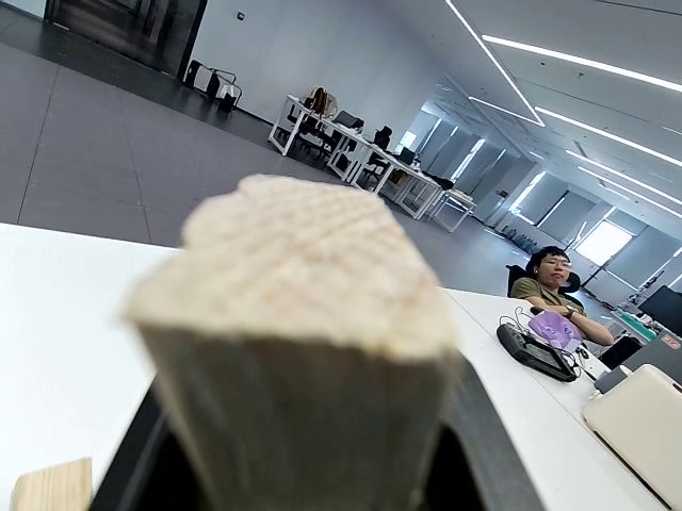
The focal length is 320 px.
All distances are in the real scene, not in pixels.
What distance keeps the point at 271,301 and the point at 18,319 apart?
321mm

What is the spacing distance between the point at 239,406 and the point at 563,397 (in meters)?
0.89

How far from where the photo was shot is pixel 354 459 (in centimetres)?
5.3

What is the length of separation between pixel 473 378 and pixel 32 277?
0.38 metres

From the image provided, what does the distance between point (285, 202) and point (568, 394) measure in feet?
3.04

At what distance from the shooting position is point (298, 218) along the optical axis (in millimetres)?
66

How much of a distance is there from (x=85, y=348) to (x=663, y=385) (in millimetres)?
933

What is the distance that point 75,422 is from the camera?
0.22 m

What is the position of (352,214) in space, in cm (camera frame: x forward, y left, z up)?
(7.2, -0.3, 1.2)

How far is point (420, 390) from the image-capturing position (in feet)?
0.16

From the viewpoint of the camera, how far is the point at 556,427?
1.948ft

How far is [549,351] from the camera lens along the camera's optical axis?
2.706ft

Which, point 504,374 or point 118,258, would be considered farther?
point 504,374

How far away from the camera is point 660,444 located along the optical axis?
1.946 ft

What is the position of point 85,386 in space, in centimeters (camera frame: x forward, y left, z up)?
(24.3, 19.0, -8.9)

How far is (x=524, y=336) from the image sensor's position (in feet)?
2.69

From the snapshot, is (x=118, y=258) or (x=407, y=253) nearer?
(x=407, y=253)

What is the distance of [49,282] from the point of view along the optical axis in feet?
0.96

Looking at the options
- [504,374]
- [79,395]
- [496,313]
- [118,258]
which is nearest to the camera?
[79,395]

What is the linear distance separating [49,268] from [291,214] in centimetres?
35.4

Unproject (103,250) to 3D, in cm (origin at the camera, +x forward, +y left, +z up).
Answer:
(36.2, 26.2, 2.0)

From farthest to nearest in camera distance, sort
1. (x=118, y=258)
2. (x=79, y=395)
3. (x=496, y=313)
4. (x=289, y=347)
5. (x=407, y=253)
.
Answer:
(x=496, y=313) > (x=118, y=258) > (x=79, y=395) > (x=407, y=253) > (x=289, y=347)

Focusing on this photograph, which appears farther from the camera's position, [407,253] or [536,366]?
[536,366]
